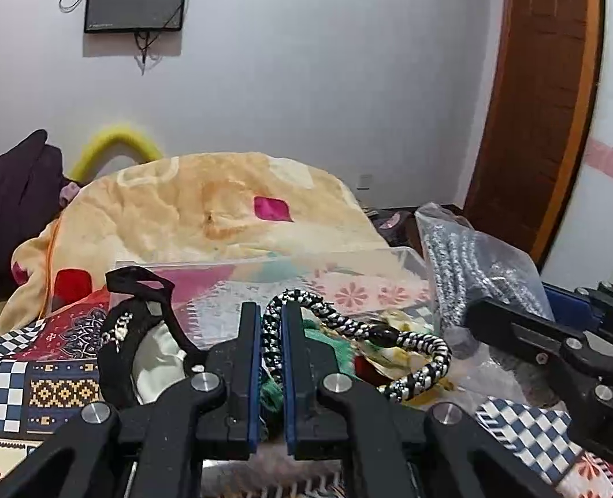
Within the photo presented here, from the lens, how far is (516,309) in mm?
126

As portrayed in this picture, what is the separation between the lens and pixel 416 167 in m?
2.119

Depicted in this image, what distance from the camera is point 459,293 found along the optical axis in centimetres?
14.5

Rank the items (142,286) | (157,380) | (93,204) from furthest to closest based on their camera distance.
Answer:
(93,204) > (142,286) > (157,380)

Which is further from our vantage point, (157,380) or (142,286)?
(142,286)

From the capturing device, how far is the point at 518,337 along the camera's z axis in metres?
0.118

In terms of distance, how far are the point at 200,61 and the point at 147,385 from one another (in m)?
1.460

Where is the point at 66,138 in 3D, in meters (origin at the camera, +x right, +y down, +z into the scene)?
(-1.000, -0.452, 1.192)

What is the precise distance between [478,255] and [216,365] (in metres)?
0.125

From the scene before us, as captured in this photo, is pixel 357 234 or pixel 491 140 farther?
pixel 491 140

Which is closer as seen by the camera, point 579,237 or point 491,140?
point 579,237

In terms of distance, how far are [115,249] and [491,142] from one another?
7.460ft

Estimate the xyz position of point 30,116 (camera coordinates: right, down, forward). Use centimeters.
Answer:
(-113.5, -53.3, 106.6)

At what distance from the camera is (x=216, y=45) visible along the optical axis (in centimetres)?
128.0

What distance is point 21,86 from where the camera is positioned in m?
0.983

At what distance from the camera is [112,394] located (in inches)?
5.53

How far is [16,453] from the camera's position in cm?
15.4

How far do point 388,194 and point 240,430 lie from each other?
214.5 cm

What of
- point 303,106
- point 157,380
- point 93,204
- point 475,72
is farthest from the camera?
point 475,72

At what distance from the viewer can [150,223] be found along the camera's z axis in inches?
26.59

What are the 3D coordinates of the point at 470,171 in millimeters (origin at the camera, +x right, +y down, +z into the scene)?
(1164, -525, 2283)

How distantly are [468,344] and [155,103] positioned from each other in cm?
150.2

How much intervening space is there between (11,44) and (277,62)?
1189mm
